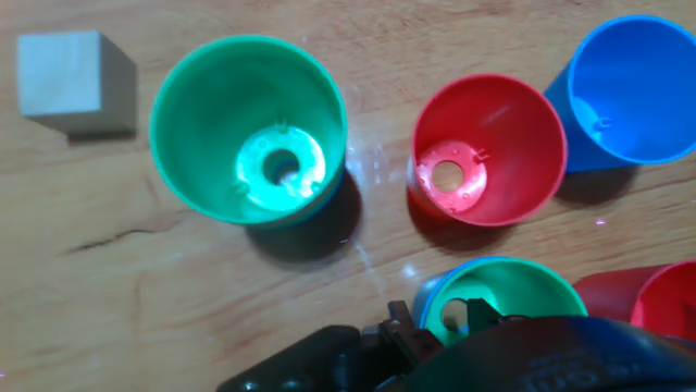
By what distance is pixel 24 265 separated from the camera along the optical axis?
0.320m

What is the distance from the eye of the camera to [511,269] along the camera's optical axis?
0.815ft

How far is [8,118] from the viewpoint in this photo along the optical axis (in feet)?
1.087

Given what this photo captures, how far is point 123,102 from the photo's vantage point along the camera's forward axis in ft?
1.027

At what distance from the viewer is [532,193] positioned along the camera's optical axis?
260 mm

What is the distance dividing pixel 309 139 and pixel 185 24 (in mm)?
138

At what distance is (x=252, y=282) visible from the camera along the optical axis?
32.2cm

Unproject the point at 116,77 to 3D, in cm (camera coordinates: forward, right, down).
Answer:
(30.6, -14.8, -7.4)

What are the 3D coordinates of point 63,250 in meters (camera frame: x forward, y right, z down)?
(0.322, -0.190, 0.034)

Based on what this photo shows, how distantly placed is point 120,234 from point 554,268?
0.943 ft

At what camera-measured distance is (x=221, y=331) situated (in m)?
0.318

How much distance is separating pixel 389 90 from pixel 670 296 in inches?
8.55

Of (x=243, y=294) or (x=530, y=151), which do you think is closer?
(x=530, y=151)

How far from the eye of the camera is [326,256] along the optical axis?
325 mm

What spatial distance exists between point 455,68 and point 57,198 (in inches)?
11.06

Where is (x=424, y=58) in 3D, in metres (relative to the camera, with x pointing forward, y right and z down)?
(0.341, 0.048, -0.097)

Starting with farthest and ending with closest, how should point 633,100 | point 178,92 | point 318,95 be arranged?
point 633,100 → point 318,95 → point 178,92

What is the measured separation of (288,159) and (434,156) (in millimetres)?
100

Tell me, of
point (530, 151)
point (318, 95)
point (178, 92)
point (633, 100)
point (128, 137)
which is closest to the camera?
point (178, 92)

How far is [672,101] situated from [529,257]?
124mm

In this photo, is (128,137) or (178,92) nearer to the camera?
(178,92)

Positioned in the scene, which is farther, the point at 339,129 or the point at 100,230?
the point at 100,230

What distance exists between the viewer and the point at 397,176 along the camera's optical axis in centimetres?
33.2
